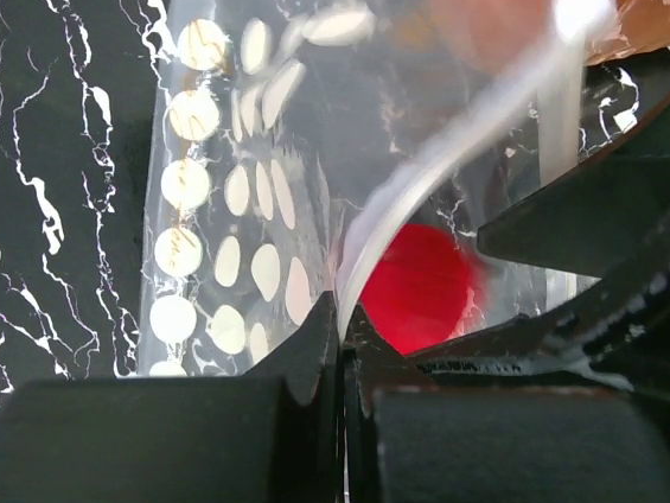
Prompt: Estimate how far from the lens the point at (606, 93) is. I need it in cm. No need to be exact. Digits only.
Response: 30

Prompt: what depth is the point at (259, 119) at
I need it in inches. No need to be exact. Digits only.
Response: 12

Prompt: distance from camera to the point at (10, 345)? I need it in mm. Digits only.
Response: 316

